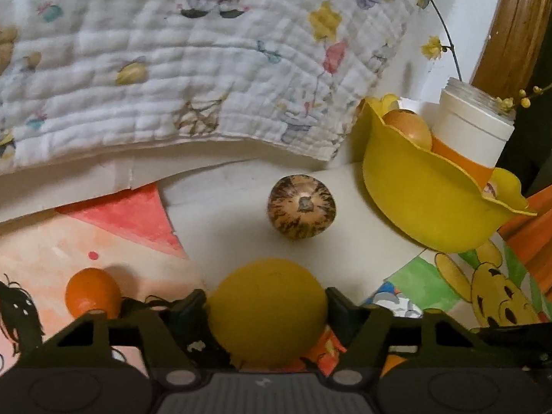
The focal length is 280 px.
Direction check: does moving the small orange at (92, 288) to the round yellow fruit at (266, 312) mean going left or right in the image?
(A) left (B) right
B
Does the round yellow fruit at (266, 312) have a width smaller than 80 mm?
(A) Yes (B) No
A
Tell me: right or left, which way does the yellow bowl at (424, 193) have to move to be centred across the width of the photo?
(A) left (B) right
A
